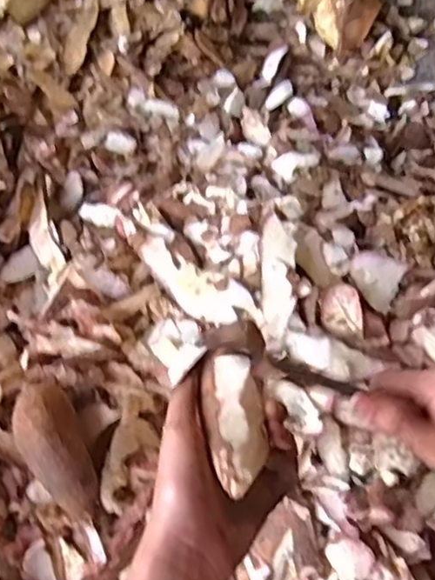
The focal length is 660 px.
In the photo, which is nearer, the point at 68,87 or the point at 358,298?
the point at 358,298

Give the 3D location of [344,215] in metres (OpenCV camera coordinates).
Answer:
(0.116, -0.069, 0.593)

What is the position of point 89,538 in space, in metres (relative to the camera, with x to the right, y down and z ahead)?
(-0.100, 0.193, 0.540)

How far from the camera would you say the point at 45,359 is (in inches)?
21.97

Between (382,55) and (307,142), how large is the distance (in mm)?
145

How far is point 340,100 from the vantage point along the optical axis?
27.93 inches

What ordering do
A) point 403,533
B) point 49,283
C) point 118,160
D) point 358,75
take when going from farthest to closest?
point 358,75 → point 118,160 → point 49,283 → point 403,533

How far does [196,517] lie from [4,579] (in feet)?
0.81

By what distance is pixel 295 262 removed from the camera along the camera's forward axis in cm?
56.3

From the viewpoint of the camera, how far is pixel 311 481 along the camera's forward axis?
1.748ft

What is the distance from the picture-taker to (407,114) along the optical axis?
2.329ft

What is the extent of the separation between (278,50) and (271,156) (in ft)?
0.57

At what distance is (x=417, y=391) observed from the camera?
0.37 metres

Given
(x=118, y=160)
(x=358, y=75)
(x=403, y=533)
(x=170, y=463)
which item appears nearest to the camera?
(x=170, y=463)

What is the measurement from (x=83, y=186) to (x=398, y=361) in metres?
0.34

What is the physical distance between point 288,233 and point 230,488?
10.98 inches

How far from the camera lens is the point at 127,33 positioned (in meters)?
0.70

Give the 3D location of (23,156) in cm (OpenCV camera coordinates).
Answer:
(-19.1, -13.2, 64.1)

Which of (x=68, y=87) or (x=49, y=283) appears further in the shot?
(x=68, y=87)

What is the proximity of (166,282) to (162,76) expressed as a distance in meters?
0.26

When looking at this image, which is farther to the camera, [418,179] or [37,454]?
[418,179]

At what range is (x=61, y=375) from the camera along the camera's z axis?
0.56m

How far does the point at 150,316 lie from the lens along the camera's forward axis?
1.884 feet
